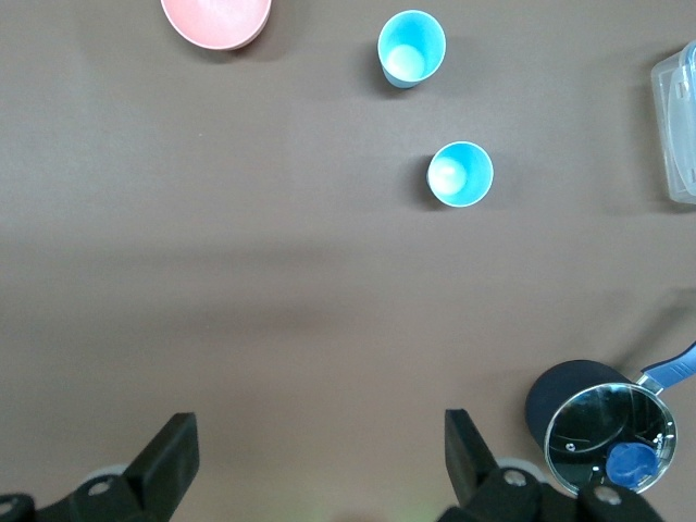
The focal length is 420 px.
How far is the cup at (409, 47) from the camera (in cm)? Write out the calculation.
Real size ≈ 8.4 cm
Edge pixels: (381, 62), (443, 31)
Size in the image = √((443 − 381)² + (62 − 31)²) = 69 px
Distance = focal length × real size / size in the image = 420 × 8.4 / 69 = 51.1 cm
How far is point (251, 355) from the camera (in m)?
0.637
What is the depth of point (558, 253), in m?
0.594
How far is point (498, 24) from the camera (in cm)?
54.2
